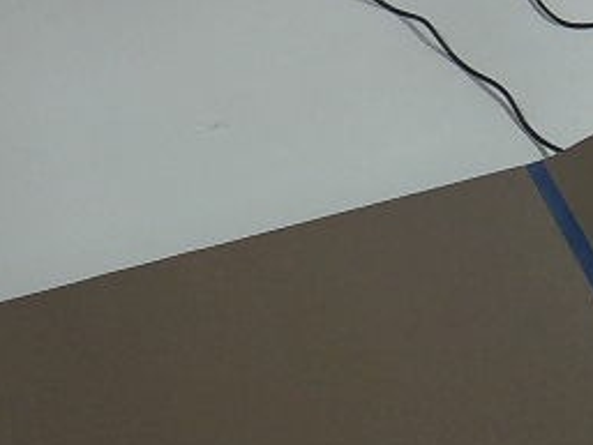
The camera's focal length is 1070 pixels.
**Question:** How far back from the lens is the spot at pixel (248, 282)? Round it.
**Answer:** roughly 54 centimetres

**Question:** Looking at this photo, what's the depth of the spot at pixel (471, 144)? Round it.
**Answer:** roughly 73 centimetres

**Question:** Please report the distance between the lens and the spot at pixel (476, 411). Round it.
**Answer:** roughly 48 centimetres

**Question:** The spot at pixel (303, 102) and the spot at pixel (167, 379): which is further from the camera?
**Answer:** the spot at pixel (303, 102)

